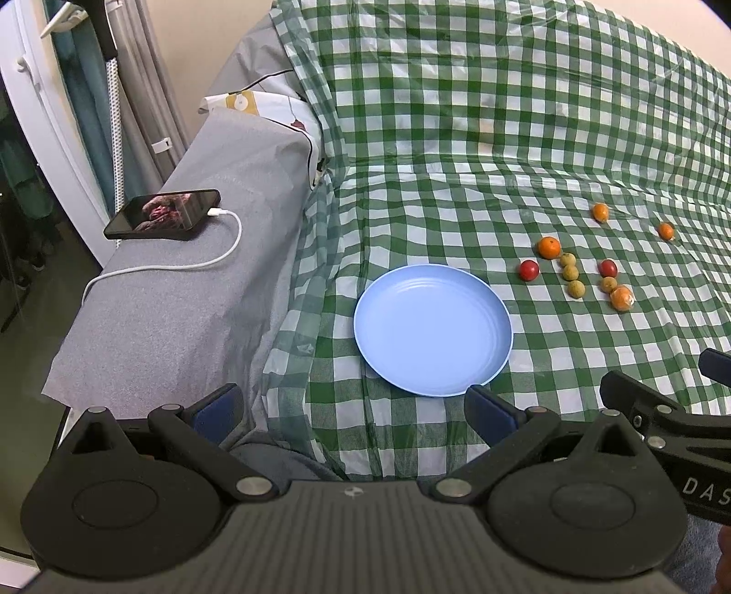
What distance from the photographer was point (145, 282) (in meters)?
0.295

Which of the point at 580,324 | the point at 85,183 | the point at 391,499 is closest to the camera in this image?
the point at 391,499

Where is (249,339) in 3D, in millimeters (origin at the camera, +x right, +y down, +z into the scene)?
(-122, 38, 374)

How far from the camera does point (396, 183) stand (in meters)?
0.630

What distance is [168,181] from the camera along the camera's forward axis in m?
0.414

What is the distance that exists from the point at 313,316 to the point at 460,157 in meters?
0.509

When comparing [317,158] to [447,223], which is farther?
[317,158]

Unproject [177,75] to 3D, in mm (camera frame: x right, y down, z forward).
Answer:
(-541, -696, 745)

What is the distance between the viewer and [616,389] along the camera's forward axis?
12.4 centimetres

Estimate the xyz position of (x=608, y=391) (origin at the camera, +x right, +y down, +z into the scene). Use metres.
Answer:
(0.125, 0.043, 0.130)

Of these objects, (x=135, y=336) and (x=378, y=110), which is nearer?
(x=135, y=336)

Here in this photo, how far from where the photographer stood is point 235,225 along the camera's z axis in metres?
0.361

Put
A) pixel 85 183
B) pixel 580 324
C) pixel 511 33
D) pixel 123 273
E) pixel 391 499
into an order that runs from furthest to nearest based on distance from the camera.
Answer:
pixel 85 183
pixel 511 33
pixel 580 324
pixel 123 273
pixel 391 499

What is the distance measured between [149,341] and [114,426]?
0.747 ft

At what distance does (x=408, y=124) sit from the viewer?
2.102 ft

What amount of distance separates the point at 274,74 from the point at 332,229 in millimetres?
368

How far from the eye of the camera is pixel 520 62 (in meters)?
0.510

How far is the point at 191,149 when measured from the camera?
448 millimetres

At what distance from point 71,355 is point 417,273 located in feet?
1.434

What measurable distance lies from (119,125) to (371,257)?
0.610m

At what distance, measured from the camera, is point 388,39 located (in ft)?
1.722

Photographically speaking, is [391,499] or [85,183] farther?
[85,183]

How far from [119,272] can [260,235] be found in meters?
0.179
